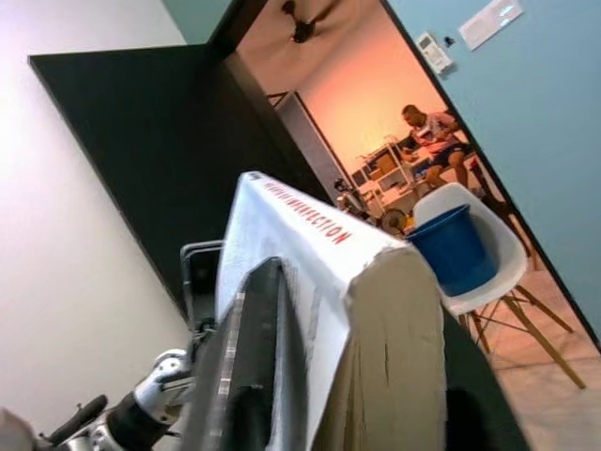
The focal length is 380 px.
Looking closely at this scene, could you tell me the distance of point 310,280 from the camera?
0.257 ft

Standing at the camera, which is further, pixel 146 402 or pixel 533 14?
pixel 533 14

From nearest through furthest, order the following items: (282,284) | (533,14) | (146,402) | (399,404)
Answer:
(399,404), (282,284), (146,402), (533,14)

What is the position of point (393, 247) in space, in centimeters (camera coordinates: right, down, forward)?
(1.6, 0.5, 6.7)

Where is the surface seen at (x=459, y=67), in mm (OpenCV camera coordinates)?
(468, -449, 1111)

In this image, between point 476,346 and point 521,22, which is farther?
point 521,22

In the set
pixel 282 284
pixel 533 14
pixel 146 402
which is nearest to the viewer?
pixel 282 284

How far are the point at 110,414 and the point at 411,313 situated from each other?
0.438 metres

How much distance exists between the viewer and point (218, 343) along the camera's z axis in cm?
7.2

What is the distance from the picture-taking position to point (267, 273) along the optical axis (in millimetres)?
91

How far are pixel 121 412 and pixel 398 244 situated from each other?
0.423 metres

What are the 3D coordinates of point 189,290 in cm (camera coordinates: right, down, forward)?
(-8.6, 5.5, 29.1)

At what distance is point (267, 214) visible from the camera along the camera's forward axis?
123 millimetres

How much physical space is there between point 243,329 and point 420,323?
3.3cm

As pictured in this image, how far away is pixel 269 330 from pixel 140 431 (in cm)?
39.2

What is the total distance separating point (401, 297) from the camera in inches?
2.64

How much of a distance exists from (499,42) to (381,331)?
1218 millimetres

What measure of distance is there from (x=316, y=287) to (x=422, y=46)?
4.139ft

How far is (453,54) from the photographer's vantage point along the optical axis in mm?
1111

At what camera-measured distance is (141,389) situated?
383mm

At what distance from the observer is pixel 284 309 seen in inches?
3.47

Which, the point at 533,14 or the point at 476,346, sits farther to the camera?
the point at 533,14

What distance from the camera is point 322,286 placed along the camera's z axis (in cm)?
7.2
